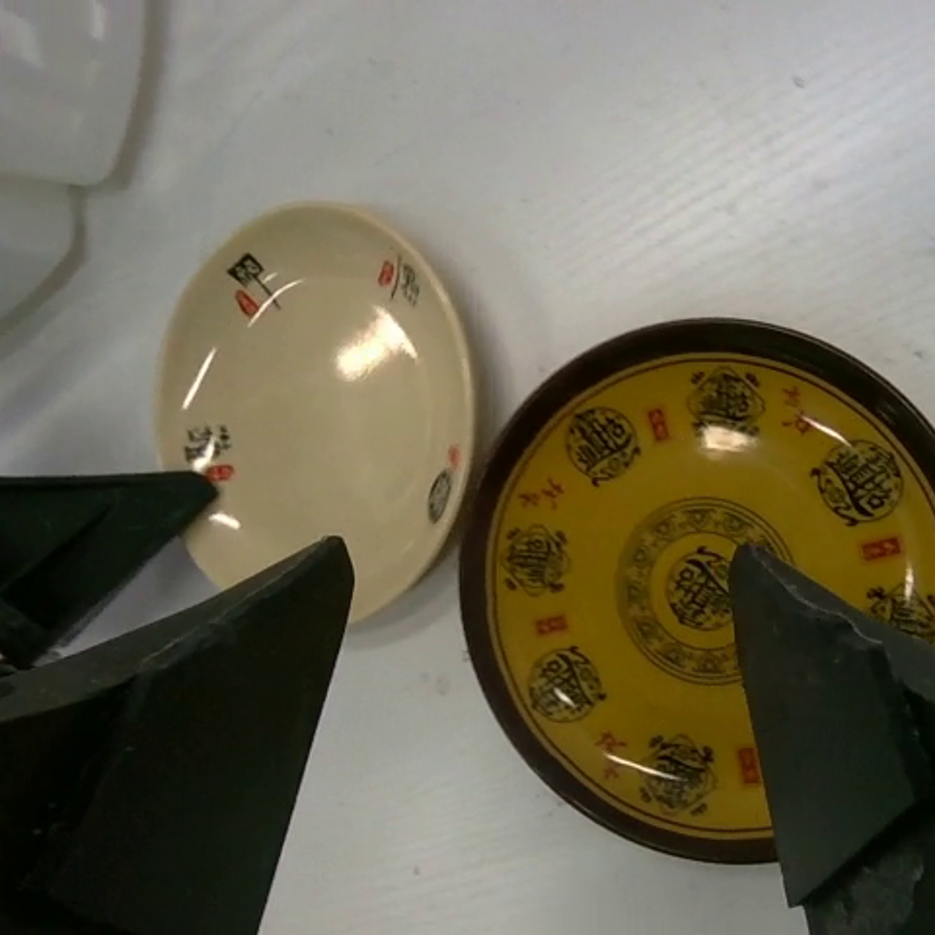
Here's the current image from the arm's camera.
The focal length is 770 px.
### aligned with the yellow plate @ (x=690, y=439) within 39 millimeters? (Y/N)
N

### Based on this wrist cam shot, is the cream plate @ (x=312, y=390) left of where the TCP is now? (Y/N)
Y

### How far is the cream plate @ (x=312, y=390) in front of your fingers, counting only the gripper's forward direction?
127 millimeters

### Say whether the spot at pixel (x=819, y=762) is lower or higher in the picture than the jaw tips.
lower

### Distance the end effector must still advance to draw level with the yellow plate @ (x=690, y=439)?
72 millimeters

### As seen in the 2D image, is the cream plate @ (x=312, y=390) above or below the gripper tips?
above

